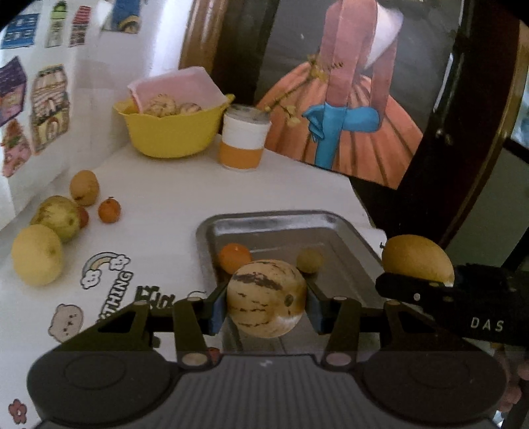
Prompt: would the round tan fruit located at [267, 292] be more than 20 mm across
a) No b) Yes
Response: b)

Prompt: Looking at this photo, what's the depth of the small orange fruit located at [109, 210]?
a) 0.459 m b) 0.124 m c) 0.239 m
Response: c)

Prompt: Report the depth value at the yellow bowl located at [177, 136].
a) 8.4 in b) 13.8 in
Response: b)

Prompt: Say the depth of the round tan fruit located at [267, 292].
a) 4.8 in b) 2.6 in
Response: a)

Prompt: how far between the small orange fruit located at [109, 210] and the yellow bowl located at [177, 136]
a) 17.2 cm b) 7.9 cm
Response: a)

